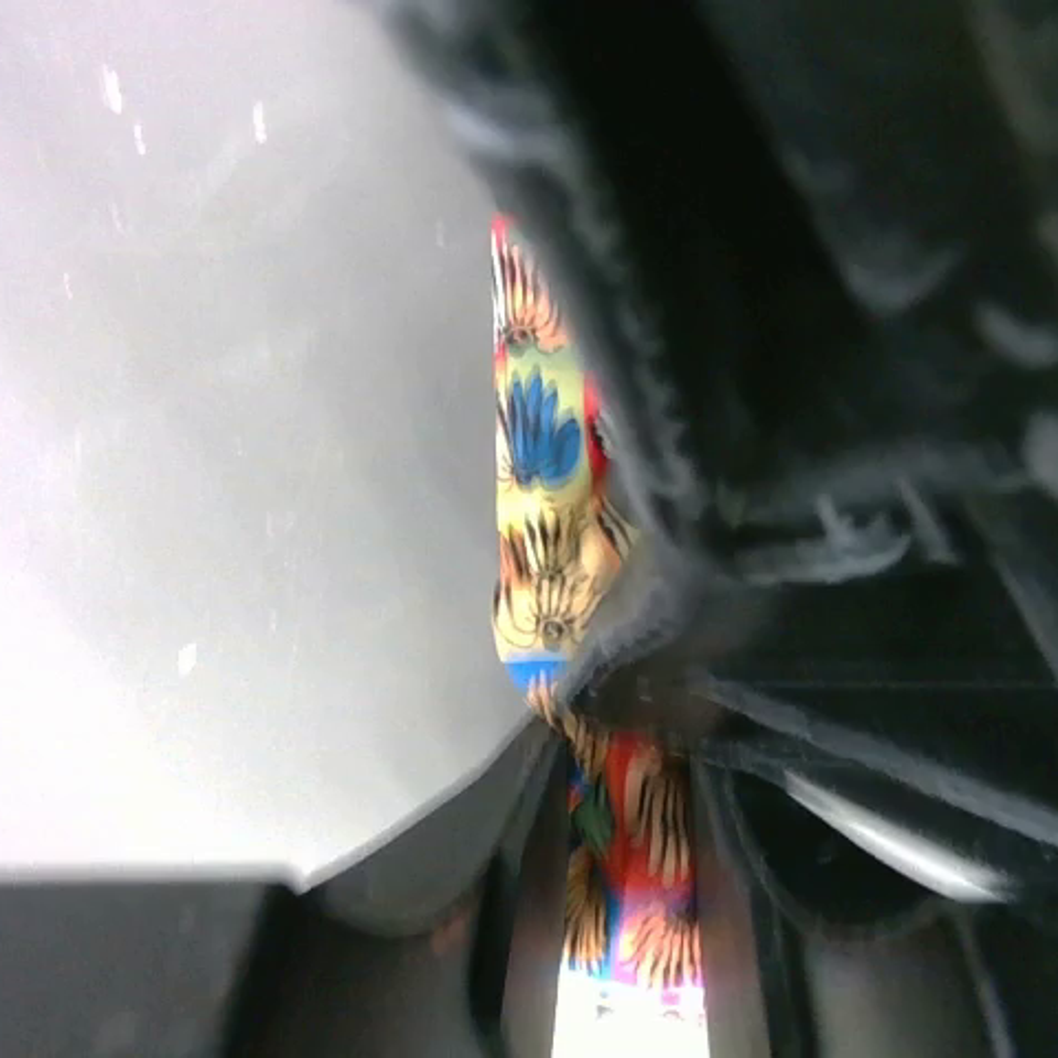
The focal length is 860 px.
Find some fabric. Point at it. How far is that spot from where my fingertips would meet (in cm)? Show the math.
Where the fingertips would meet: at (636, 641), depth ≈ 14.9 cm
Fabric: at (563, 538), depth ≈ 13.1 cm
Ahead = object depth − fingertip depth = 13.1 − 14.9 = -1.8 cm
Right of the fingertips ≈ -1.1 cm
Down from the fingertips ≈ -1.8 cm
Distance = √(ahead² + right² + down²) = √((-1.8)² + (-1.1)² + (-1.8)²) = 2.8 cm
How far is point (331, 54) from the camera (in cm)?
11.7
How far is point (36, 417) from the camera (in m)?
0.138
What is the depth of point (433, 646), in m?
0.158
